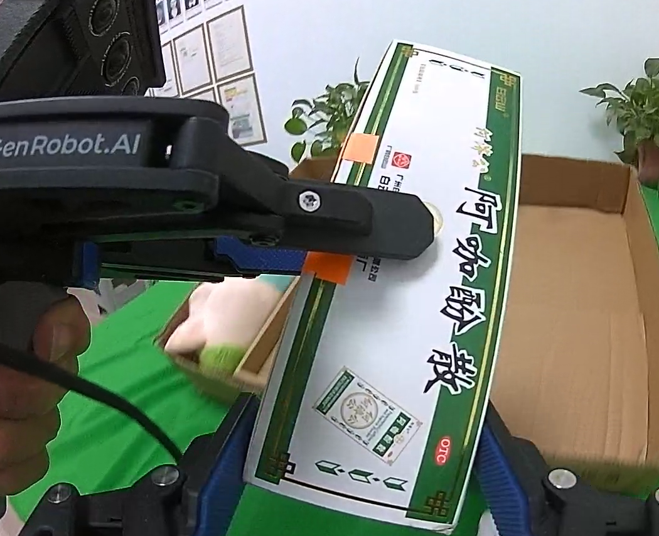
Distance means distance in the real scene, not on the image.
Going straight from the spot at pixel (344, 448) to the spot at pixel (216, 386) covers 9.8 inches.
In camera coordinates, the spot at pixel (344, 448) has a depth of 3.6 inches.
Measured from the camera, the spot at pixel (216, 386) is 12.3 inches away.
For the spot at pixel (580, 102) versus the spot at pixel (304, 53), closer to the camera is the spot at pixel (580, 102).
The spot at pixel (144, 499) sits 2.5 inches from the camera.
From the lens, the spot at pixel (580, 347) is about 10.7 inches away.
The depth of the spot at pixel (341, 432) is 3.7 inches.
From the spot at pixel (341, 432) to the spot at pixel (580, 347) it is 10.9 inches.
